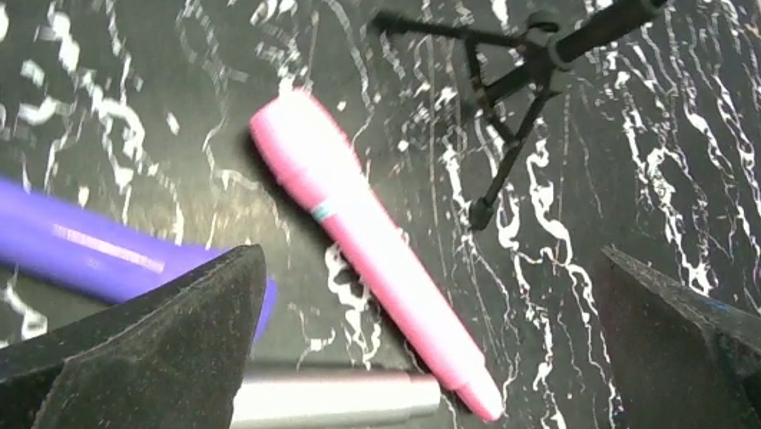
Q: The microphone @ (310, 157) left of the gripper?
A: yes
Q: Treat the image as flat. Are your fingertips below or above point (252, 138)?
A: The fingertips appear below point (252, 138) in the image.
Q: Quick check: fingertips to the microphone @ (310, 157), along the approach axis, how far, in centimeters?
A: Close to 13.1 cm.
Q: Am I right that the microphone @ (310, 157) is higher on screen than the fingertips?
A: Yes.
